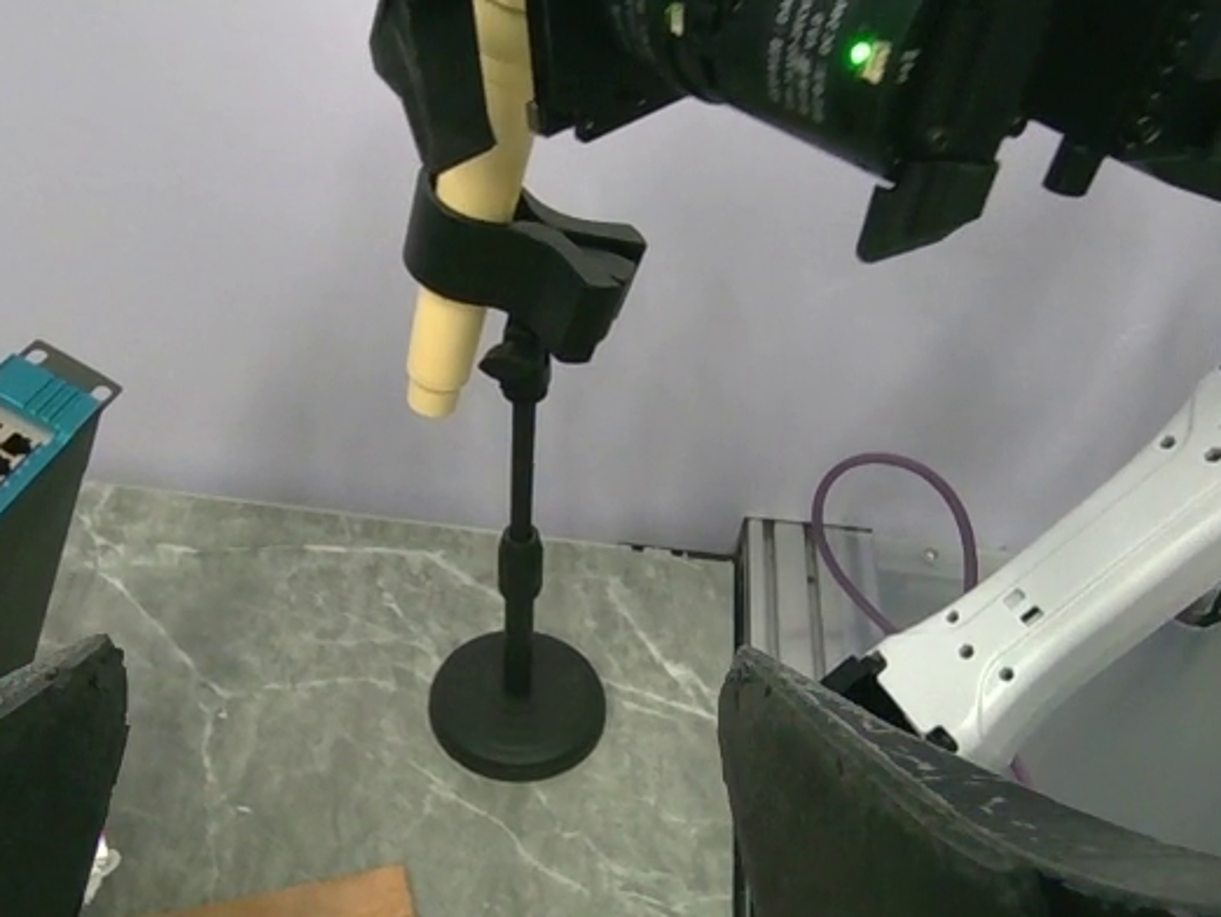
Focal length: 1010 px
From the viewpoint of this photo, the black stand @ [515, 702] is 62 centimeters away.
